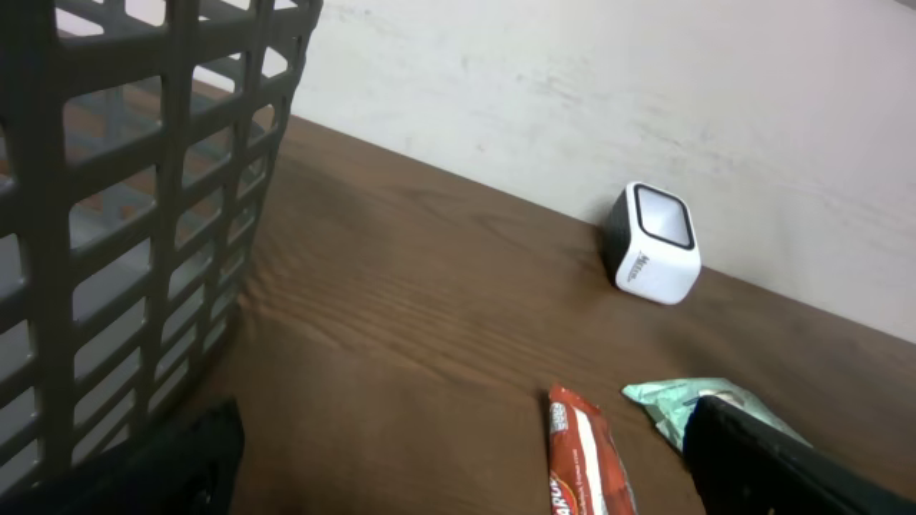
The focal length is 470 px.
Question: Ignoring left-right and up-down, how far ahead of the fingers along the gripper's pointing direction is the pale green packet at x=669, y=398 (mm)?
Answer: 205

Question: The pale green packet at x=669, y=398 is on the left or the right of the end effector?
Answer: right

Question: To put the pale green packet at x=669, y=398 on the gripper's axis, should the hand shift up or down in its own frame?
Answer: down

